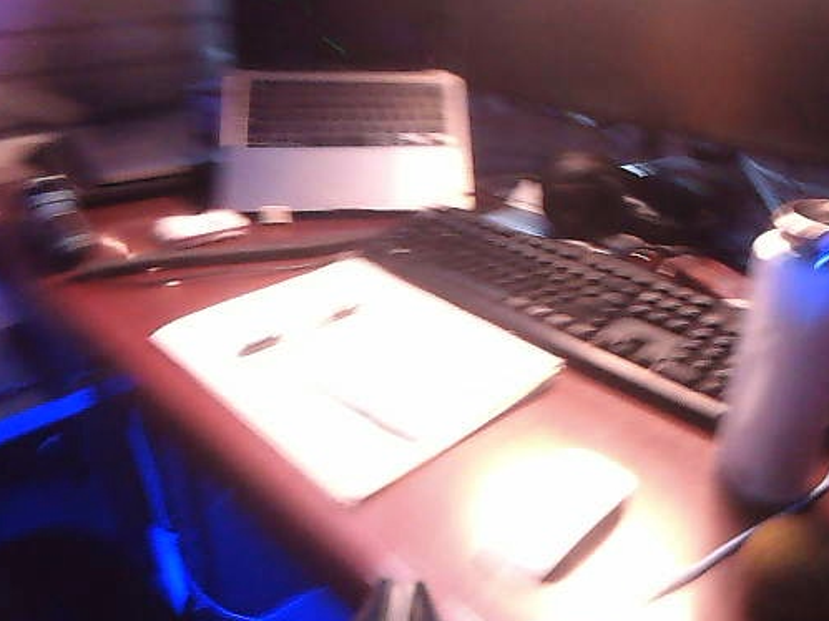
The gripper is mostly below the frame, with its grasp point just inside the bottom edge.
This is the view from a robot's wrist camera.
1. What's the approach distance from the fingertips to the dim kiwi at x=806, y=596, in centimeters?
about 21.2 cm
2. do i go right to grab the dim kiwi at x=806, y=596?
yep
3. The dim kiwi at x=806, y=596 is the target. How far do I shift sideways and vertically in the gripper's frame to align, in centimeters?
right by 18.3 cm and down by 25.9 cm
